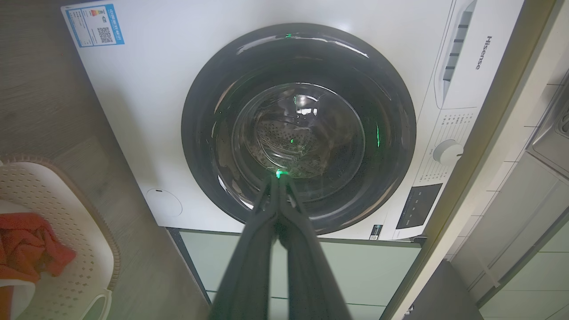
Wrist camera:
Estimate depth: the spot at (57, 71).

16 in

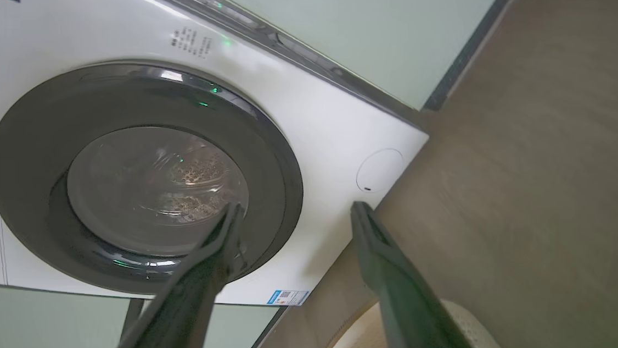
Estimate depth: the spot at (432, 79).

18 in

